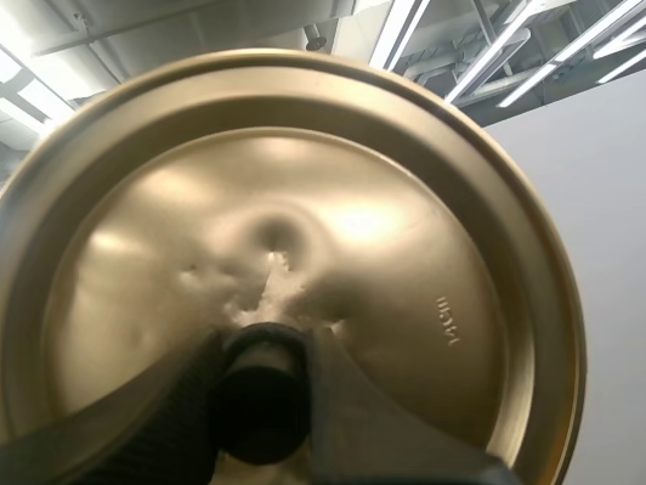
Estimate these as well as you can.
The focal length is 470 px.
Prompt: Which is at a greater distance from the camera, the surface at (97, 300) or the surface at (615, 161)?
Response: The surface at (615, 161)

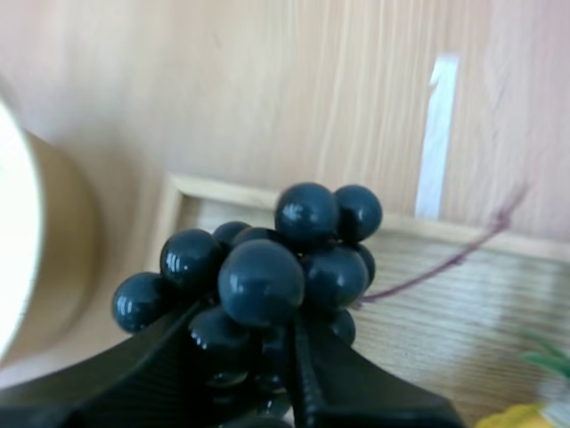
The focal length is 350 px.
Prompt: Which is at a greater distance from the camera, the tray at (446, 295) or the surface at (51, 356)?
Response: The surface at (51, 356)

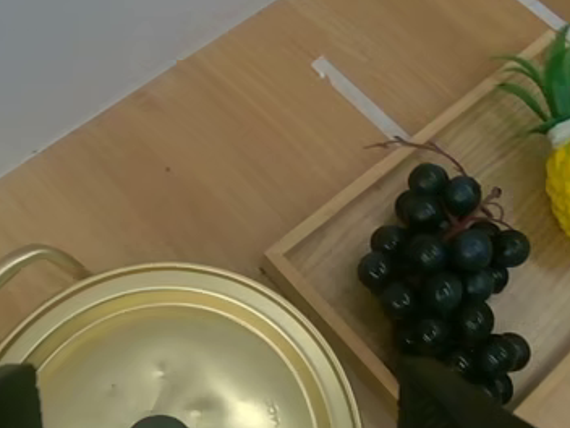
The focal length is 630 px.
Prompt: Which is at a greater distance from the camera, the surface at (221, 162) or the lid at (250, 422)?
Response: The surface at (221, 162)

